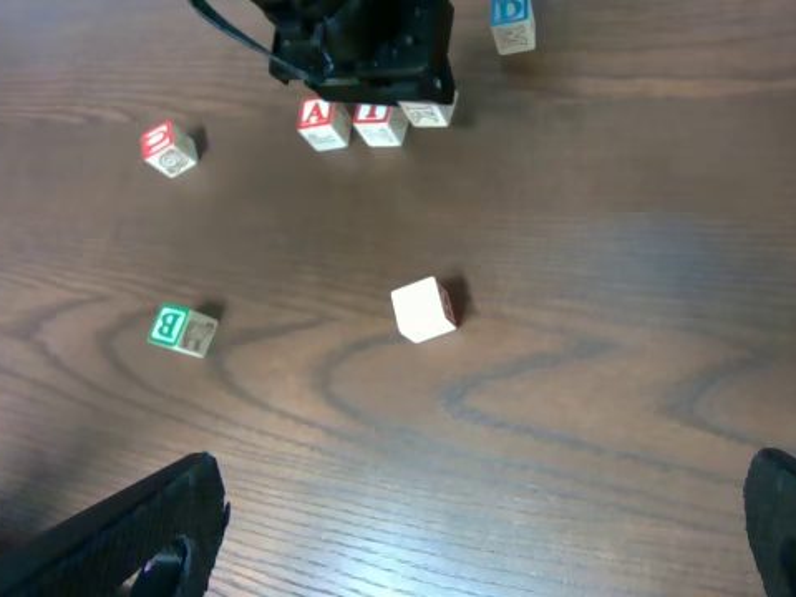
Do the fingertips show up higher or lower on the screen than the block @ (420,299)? lower
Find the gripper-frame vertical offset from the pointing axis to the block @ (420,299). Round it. down by 7 cm
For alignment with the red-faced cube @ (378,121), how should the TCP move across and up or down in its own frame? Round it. left by 7 cm; up by 2 cm
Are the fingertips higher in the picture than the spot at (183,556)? yes
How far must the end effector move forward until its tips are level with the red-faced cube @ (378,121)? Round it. 35 cm
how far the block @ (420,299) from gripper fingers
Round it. 25 cm
